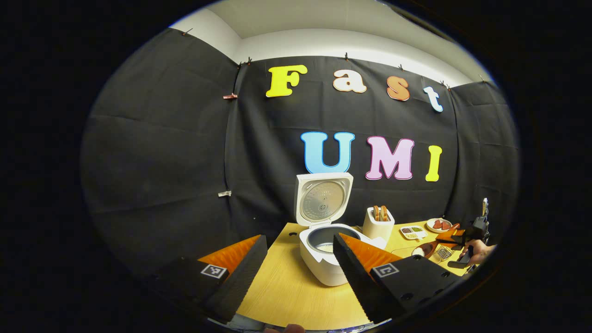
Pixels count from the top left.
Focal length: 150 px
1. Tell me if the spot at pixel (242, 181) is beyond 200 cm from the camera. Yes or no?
No
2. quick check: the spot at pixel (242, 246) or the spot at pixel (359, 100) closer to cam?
spot at pixel (242, 246)
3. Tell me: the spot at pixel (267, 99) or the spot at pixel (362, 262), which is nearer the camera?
spot at pixel (362, 262)
